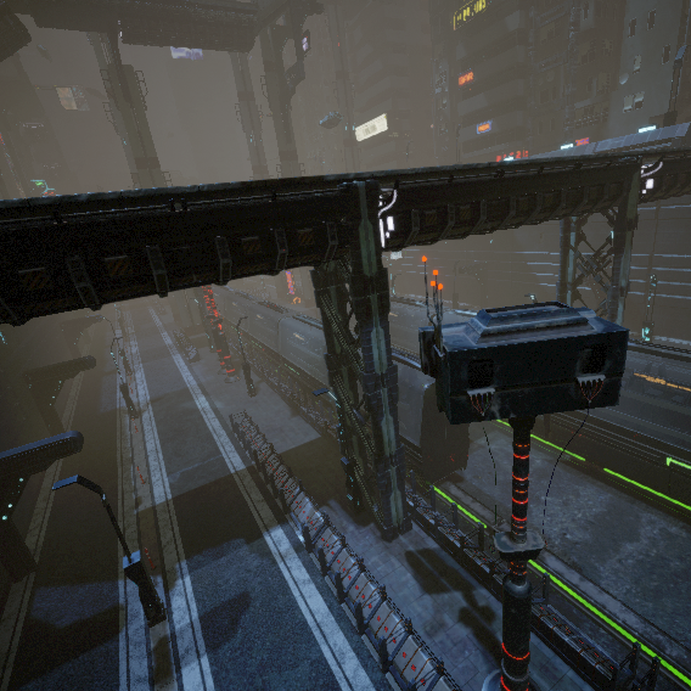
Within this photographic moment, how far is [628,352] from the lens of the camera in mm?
26315

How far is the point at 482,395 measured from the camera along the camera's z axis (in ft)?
18.8

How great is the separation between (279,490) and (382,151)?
220 ft

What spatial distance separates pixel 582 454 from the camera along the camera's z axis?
1701 centimetres

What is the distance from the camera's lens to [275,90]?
4583 cm

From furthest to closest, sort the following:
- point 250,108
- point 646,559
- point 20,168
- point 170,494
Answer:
point 20,168 → point 250,108 → point 170,494 → point 646,559

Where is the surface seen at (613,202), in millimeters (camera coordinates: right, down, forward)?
(10989, -5819, 15761)

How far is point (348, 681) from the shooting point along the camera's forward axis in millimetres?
9817

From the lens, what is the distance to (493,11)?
43583 millimetres

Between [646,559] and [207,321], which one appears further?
[207,321]

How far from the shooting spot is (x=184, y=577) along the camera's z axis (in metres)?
13.8

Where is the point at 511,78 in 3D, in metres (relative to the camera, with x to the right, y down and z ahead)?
(18.46, -29.49, 43.59)

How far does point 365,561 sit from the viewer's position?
13.3 m

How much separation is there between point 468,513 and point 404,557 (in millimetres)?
4003

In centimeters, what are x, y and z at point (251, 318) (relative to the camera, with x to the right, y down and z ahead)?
(-858, -243, 3610)

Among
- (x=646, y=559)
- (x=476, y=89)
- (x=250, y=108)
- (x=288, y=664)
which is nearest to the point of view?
(x=288, y=664)

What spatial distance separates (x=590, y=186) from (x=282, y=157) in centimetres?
4014

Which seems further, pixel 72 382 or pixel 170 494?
pixel 72 382

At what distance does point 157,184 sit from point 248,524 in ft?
129

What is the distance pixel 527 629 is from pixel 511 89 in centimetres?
5164

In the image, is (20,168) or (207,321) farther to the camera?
(20,168)

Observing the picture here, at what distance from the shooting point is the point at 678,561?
12.6 m

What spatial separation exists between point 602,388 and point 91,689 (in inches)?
585
